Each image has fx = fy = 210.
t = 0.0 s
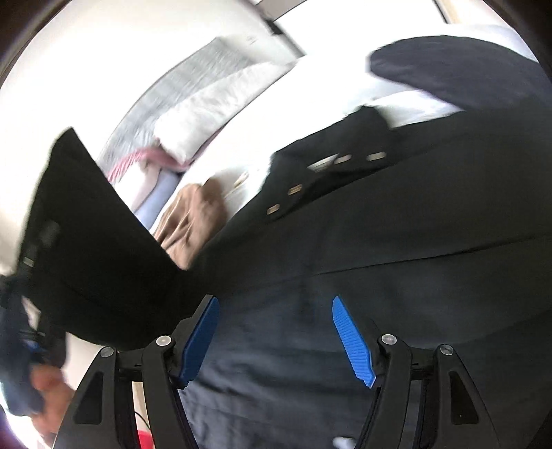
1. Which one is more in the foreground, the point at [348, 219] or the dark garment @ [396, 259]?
the dark garment @ [396, 259]
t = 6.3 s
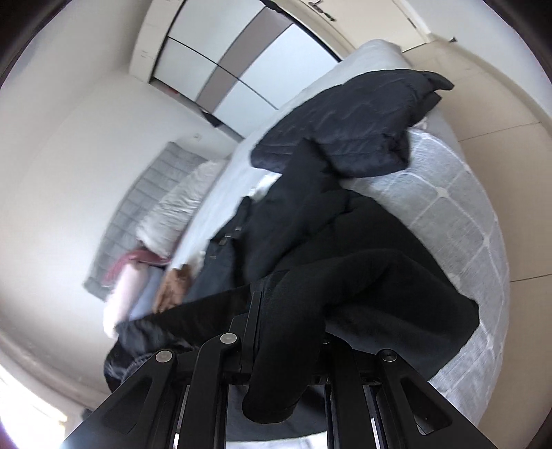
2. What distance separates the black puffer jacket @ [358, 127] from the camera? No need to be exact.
around 26 cm
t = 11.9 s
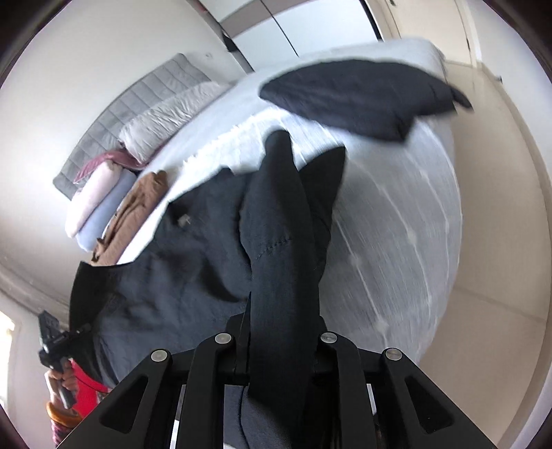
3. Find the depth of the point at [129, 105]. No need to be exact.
around 128 cm
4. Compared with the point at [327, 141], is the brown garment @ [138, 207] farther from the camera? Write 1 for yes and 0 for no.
1
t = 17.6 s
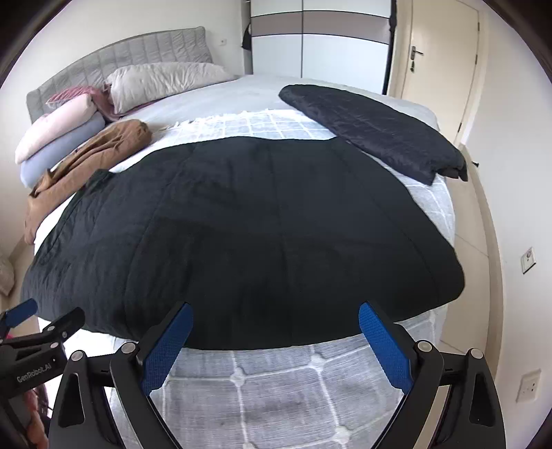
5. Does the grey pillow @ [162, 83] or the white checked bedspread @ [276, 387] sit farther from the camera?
the grey pillow
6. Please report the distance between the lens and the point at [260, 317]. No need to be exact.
around 15 cm
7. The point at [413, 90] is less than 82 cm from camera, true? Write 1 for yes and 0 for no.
0
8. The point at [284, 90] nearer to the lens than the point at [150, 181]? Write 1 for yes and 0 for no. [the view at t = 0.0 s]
1
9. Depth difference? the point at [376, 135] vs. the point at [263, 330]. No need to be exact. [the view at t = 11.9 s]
around 18 cm
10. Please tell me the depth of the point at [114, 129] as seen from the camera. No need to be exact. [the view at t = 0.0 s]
around 111 cm
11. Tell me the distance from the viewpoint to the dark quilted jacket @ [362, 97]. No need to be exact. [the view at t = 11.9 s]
around 29 cm
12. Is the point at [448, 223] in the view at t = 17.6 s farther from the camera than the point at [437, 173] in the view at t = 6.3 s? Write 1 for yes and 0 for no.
1
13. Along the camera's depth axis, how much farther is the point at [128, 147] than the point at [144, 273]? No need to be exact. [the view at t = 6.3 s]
around 44 cm
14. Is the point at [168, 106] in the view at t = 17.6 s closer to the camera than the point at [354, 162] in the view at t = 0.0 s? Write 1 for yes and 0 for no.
0
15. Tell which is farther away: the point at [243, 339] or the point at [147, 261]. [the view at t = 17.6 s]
the point at [147, 261]
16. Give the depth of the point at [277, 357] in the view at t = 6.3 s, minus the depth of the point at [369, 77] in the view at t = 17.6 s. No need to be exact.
-130 cm
